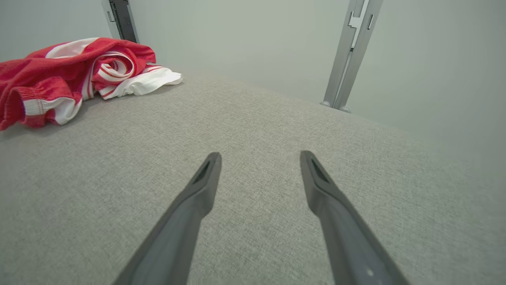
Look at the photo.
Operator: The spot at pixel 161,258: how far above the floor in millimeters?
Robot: ~94mm.
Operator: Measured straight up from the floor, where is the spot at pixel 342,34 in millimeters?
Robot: ~61mm.
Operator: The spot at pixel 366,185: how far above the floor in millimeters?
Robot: ~0mm.
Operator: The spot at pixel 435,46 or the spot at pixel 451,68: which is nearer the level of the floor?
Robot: The spot at pixel 451,68.
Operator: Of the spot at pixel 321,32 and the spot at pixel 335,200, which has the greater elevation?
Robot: The spot at pixel 335,200.
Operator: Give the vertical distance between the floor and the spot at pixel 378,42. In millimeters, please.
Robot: ~54mm.
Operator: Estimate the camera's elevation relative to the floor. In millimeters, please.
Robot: ~155mm.
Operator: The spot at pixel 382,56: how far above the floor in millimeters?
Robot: ~22mm.
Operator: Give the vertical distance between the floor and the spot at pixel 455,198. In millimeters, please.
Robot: ~0mm.
